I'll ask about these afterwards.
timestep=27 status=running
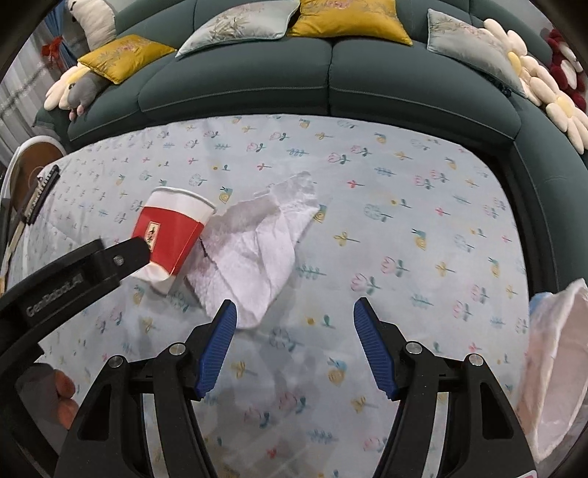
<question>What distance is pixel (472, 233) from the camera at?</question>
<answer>I'd say 18.6cm.</answer>
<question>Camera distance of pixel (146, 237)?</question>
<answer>17.5cm or so.</answer>
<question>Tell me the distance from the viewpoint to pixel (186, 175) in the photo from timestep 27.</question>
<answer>24.2cm or so.</answer>
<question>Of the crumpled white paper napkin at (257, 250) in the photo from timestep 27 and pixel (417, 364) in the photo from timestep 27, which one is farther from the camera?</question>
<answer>That's the crumpled white paper napkin at (257, 250) in the photo from timestep 27.</answer>
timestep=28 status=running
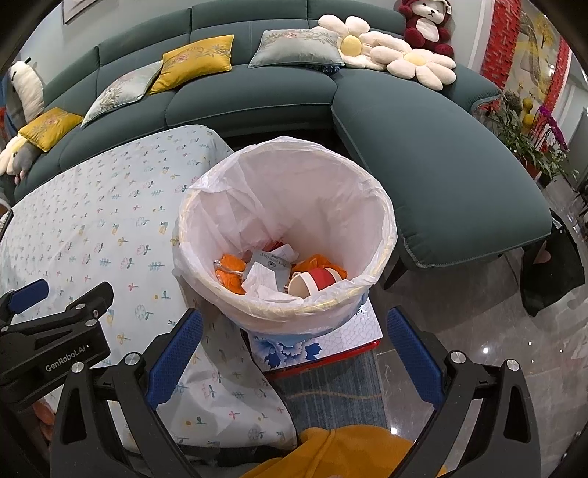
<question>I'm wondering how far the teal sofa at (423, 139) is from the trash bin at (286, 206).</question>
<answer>Somewhere around 42.5cm.</answer>
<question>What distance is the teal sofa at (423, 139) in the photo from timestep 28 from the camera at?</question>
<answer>It's about 49.1cm away.</answer>
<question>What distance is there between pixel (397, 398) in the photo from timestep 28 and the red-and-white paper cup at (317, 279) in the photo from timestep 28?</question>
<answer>Straight line: 50.6cm.</answer>
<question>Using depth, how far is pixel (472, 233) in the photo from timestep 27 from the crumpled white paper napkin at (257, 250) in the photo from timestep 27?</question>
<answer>Around 21.8cm, point to point.</answer>
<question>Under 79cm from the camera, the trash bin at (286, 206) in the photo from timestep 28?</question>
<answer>Yes</answer>
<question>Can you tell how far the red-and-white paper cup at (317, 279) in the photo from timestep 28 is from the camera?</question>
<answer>Approximately 32.7cm.</answer>
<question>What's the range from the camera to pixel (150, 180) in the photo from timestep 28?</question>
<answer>Approximately 32.0cm.</answer>
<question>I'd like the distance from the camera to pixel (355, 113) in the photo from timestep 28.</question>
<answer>It's 62.3cm away.</answer>
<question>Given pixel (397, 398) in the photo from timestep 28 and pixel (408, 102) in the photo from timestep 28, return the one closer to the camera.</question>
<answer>That would be pixel (397, 398) in the photo from timestep 28.</answer>
